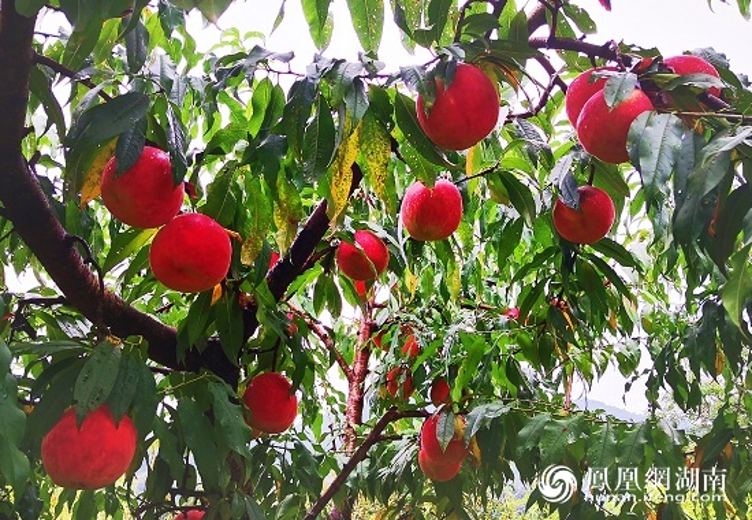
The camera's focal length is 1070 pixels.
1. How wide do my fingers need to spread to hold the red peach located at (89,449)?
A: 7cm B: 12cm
A
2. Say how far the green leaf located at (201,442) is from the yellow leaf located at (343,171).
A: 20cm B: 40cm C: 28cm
C
